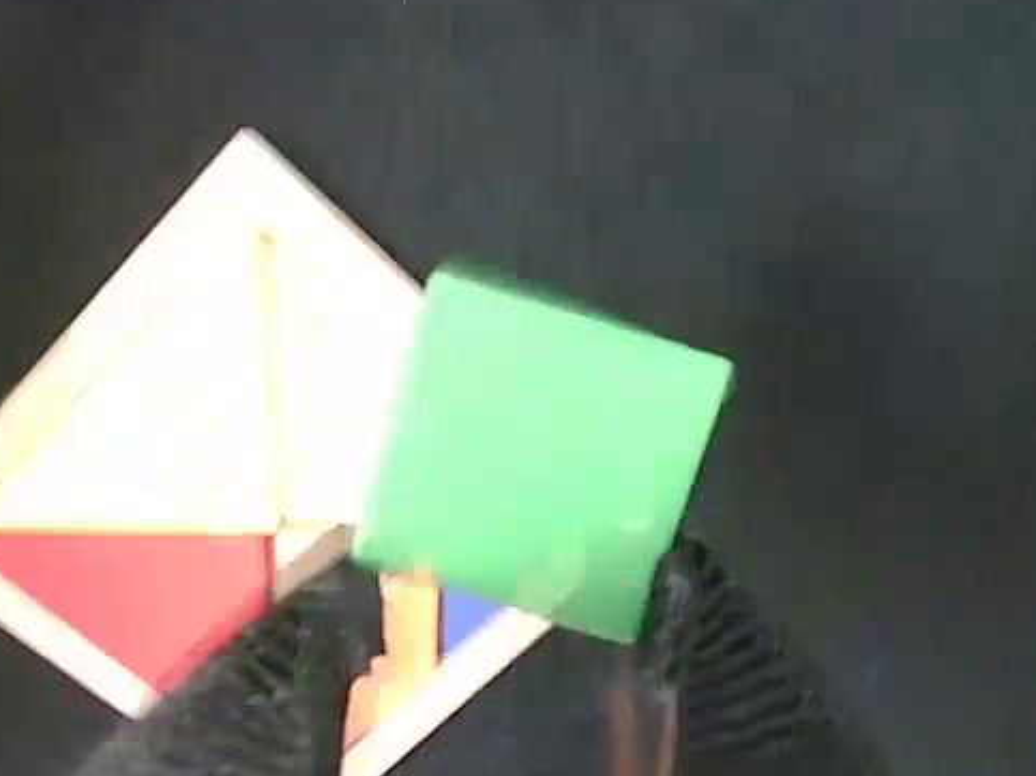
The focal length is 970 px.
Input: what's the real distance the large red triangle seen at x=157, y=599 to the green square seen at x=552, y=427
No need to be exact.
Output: Around 136 mm, point to point.
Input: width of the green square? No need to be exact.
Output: About 39 mm.
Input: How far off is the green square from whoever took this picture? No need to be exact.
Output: About 122 mm from the camera.
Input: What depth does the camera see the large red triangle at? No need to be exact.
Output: The depth is 222 mm.
